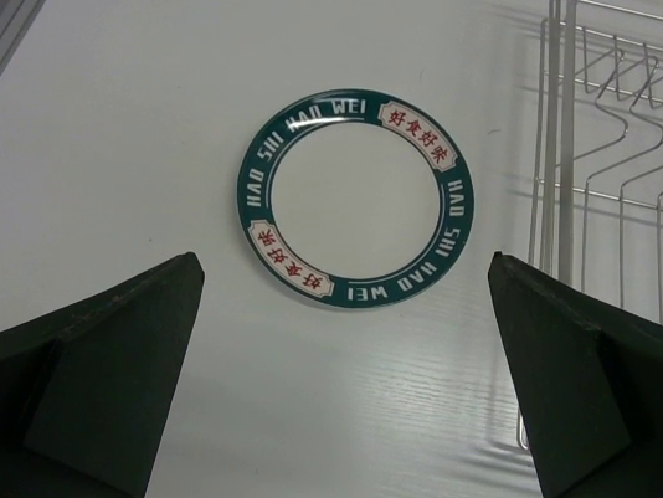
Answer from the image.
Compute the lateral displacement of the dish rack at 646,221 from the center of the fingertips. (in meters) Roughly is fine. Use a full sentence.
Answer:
The sideways correction needed to align the end effector with the dish rack at 646,221 is 0.25 meters right.
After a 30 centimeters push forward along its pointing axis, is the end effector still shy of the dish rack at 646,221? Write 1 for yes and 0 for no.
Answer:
0
